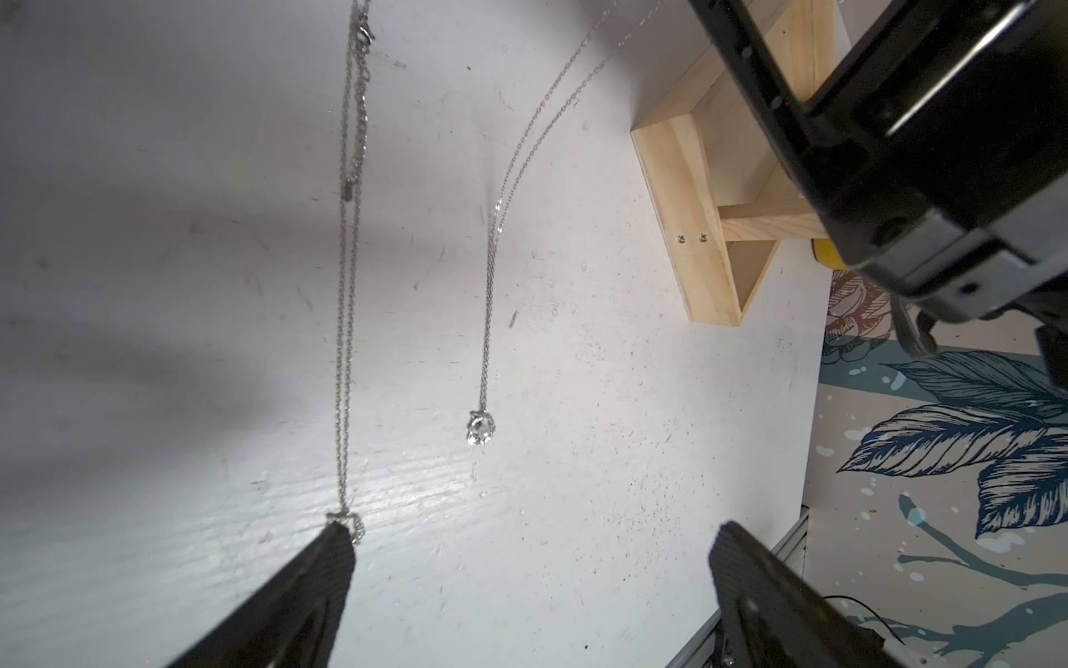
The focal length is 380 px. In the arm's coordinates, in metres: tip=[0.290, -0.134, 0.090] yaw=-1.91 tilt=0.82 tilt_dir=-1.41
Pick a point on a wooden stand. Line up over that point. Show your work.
Wooden stand: at (751, 210)
Where the gripper would land: (400, 445)
Error right in the picture ≈ 0.197 m
Error up in the picture ≈ 0.101 m
Picture right, in the arm's axes = (cos(yaw), sin(yaw)) = (cos(-1.91), sin(-1.91)) = (-0.333, -0.943)
Picture up, in the arm's axes = (-sin(yaw), cos(yaw)) = (0.943, -0.333)
Move = error right × picture right + error up × picture up = 0.197 × (-0.333, -0.943) + 0.101 × (0.943, -0.333) = (0.030, -0.219) m
Goal = tip + move = (0.290, -0.134) + (0.030, -0.219) = (0.320, -0.353) m
Length of the move = √(0.030² + (-0.219)²) = 0.221 m
Lined up to begin with (within 0.02 m)? 0.221 ≥ 0.02, so no
